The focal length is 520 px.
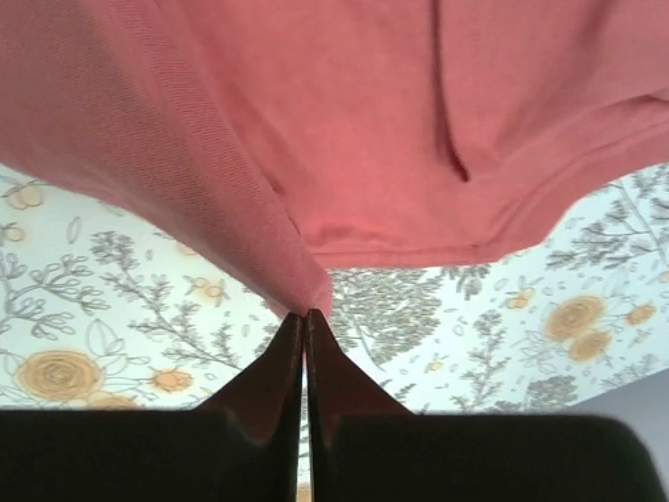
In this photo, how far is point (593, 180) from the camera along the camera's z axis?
0.852 ft

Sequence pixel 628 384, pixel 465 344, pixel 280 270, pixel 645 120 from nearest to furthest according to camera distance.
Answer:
1. pixel 280 270
2. pixel 645 120
3. pixel 465 344
4. pixel 628 384

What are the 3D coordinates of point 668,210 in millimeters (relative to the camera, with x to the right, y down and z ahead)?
(186, -22, 296)

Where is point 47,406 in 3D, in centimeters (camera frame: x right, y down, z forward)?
(-15.2, 8.2, 26.4)

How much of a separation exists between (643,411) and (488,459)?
466 mm

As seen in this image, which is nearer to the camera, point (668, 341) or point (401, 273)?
point (401, 273)

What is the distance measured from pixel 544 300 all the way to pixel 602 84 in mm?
145

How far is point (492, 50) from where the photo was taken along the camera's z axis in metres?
0.21

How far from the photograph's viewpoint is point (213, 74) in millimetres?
182

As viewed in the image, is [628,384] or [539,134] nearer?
[539,134]

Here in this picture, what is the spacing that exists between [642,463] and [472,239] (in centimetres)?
23.7

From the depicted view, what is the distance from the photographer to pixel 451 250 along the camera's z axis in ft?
0.86

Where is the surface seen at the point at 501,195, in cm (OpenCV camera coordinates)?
(8.1, -2.7, 25.5)

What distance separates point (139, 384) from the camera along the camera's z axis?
274mm

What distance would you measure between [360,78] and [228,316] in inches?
5.20

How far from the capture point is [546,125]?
0.718 ft

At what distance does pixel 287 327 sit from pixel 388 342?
7.58 inches

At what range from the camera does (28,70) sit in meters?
0.14

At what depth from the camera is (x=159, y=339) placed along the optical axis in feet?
0.84

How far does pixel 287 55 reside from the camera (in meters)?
0.19

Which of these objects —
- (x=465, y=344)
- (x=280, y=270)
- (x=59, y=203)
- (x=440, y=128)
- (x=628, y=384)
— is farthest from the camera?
(x=628, y=384)

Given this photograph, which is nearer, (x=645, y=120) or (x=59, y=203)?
(x=59, y=203)

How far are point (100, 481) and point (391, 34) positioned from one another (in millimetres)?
190
